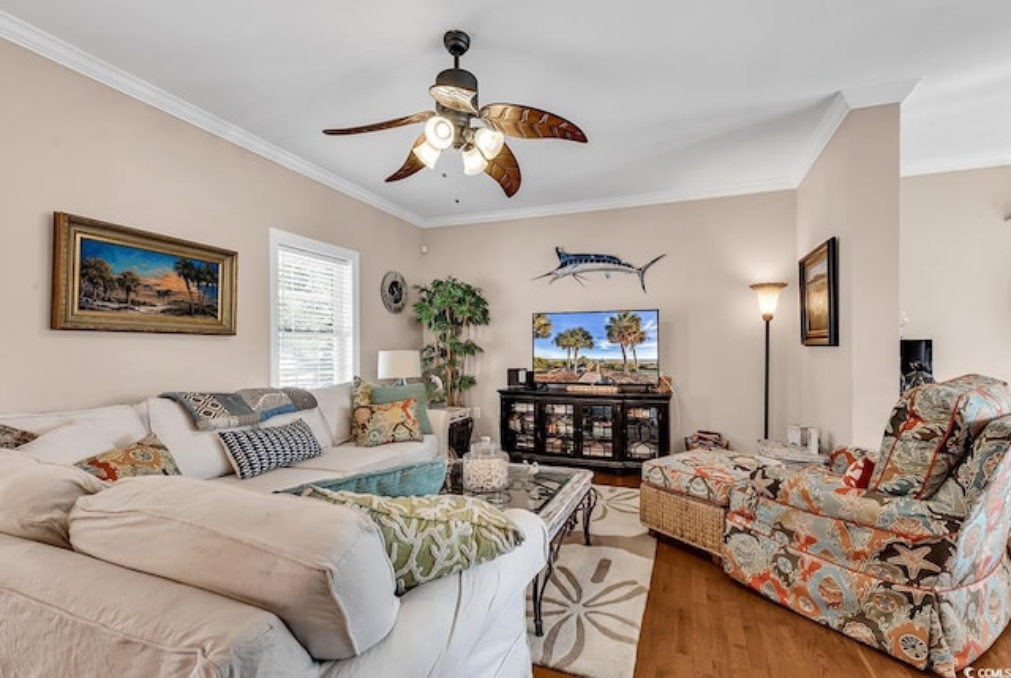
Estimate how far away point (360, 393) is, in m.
3.738
